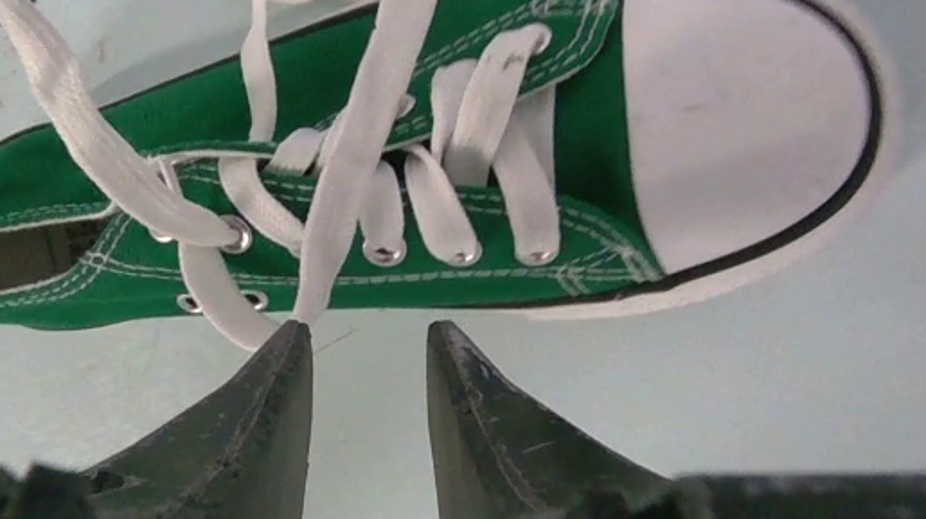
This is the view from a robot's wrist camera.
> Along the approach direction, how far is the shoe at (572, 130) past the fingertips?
Approximately 46 mm.
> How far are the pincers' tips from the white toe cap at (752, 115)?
Around 94 mm to the white toe cap at (752, 115).
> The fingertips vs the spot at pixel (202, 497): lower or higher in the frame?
The fingertips are higher in the frame.
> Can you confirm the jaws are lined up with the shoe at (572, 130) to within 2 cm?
Nope.
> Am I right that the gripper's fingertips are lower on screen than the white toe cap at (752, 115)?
Yep.
